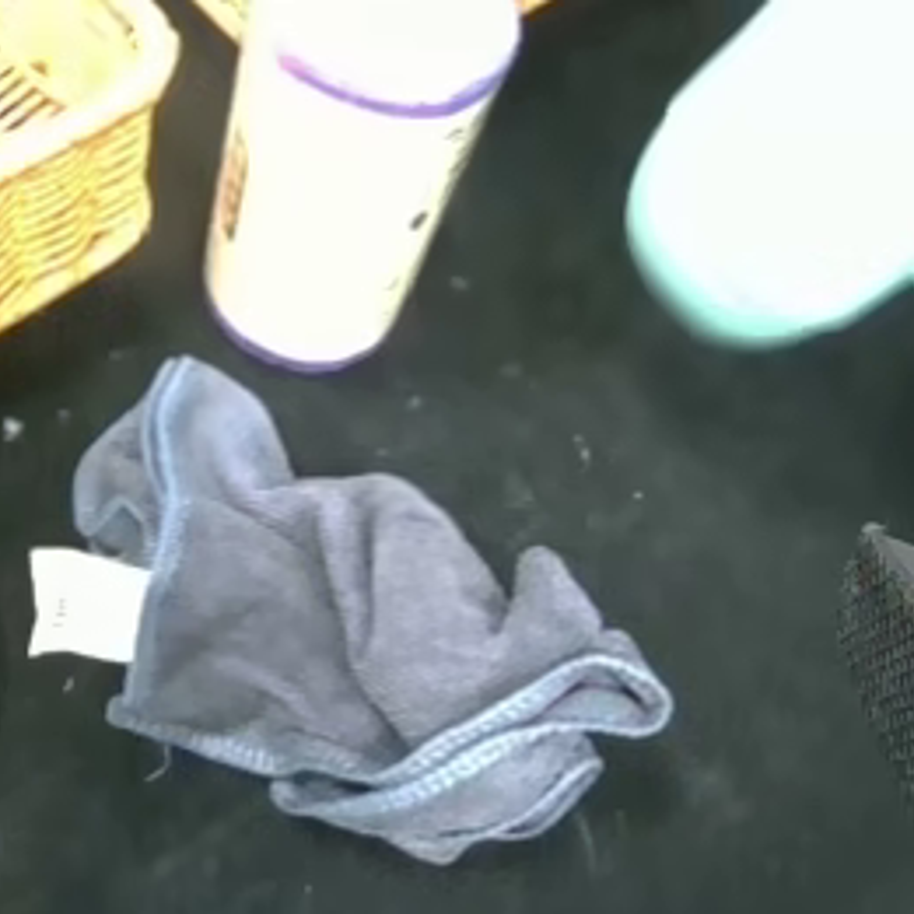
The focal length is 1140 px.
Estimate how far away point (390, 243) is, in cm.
30.9
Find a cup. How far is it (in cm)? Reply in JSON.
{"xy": [880, 152], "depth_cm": 25.6}
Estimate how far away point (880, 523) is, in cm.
38.2
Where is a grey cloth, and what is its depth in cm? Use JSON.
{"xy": [397, 684], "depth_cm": 26.8}
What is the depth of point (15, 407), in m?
0.33
